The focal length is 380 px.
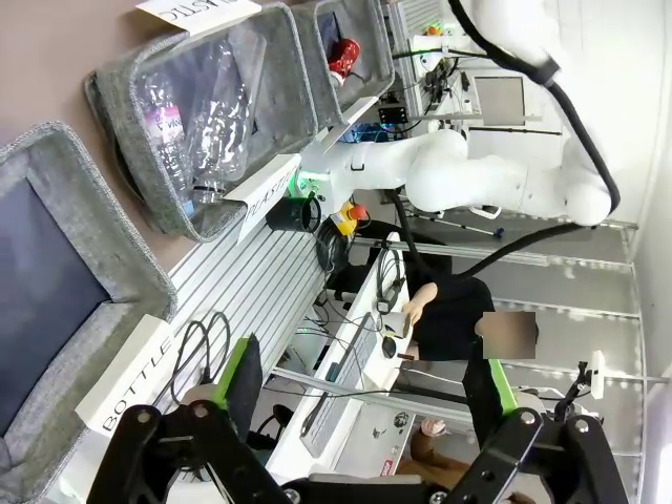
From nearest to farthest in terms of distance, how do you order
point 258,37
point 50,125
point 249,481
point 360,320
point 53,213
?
point 249,481
point 50,125
point 53,213
point 258,37
point 360,320

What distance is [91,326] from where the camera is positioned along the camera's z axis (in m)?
0.391

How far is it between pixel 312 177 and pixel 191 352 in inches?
17.74

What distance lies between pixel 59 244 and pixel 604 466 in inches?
19.22

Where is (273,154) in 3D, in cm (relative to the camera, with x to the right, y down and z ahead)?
(-8.9, -17.4, 60.8)

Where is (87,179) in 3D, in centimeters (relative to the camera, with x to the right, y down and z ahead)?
(-22.7, -7.7, 30.6)

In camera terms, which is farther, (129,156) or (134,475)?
(129,156)

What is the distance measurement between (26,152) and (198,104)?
0.847 ft

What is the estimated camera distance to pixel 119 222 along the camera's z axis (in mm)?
341

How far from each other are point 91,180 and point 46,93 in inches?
5.19

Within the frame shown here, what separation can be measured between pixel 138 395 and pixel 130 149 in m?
0.273

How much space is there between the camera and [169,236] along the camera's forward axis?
0.522 m

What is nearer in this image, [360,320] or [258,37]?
[258,37]

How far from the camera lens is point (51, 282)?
357mm

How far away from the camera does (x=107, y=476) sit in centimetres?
7.0

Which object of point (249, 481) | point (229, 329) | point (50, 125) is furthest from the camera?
point (229, 329)

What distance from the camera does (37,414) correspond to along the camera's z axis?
313 millimetres

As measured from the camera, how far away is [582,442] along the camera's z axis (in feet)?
0.252

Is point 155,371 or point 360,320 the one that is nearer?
point 155,371

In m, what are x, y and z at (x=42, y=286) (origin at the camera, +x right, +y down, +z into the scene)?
(-0.321, 0.029, 0.345)

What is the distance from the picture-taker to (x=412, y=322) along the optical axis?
1547 millimetres

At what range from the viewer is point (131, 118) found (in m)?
0.339

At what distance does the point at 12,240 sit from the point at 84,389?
178 millimetres
